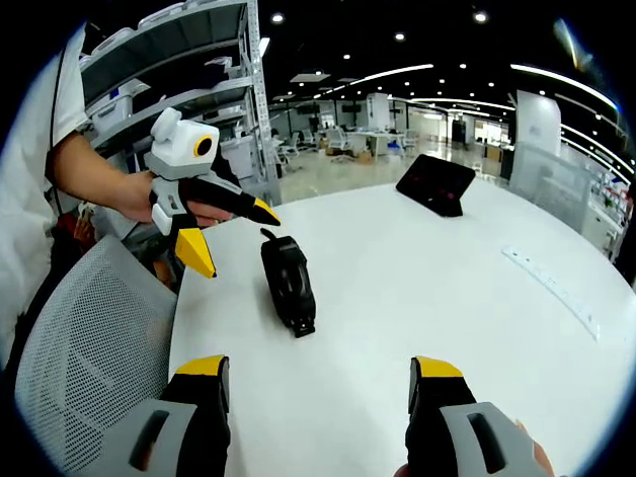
Operator: How far into the scene is the spot at (196, 98), counting from the camera? Round it.
Robot: 65 centimetres
Operator: depth check: the spot at (239, 425) vs the spot at (345, 93), which is farther
Robot: the spot at (345, 93)
Operator: whether the spot at (183, 156) is farther from the viewer than the spot at (366, 178)
Robot: nope
